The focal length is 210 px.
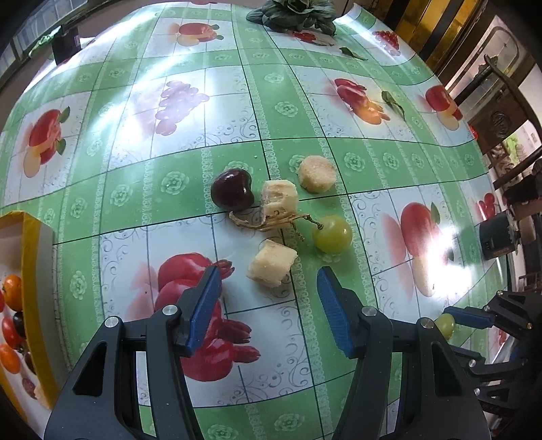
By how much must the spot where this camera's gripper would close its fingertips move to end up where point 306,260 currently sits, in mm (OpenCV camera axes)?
(26, -8, 9)

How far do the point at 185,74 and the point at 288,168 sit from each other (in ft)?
0.593

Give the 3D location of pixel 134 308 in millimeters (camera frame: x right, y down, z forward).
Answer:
(-92, 60, 112)

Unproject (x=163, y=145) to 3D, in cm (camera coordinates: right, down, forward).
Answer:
(-9.0, -6.5, 15.5)

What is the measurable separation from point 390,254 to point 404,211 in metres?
0.047

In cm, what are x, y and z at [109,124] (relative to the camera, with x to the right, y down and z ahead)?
(-17.0, -10.3, 15.7)

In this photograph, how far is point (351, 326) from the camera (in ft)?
0.226

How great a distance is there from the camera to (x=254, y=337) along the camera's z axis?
4.64 inches

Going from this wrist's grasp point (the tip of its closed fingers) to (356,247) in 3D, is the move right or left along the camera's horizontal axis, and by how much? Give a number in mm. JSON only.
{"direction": "right", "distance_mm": 67}

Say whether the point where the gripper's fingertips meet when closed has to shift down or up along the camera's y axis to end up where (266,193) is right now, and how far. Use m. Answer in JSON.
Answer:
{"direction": "up", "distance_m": 0.051}

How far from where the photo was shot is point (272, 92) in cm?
19.0

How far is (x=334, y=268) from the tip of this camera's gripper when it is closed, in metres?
0.047

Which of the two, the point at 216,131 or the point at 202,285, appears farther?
the point at 216,131

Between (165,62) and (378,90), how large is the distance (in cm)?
30.5

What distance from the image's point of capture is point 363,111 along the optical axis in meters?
0.203

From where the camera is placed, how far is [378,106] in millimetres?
214

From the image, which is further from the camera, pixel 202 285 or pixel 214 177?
pixel 214 177

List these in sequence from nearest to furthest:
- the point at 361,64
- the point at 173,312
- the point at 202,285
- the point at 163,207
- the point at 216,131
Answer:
1. the point at 173,312
2. the point at 202,285
3. the point at 163,207
4. the point at 216,131
5. the point at 361,64

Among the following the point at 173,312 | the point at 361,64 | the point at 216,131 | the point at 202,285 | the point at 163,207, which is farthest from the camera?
the point at 361,64

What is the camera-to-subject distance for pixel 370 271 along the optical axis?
0.466ft

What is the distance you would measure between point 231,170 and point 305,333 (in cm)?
11.8

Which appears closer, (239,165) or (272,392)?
(272,392)

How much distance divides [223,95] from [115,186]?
135 mm

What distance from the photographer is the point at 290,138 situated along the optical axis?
17.1 centimetres

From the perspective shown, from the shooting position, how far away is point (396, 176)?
17.7 cm

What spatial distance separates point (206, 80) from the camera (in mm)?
189

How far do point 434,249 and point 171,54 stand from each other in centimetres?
40.3
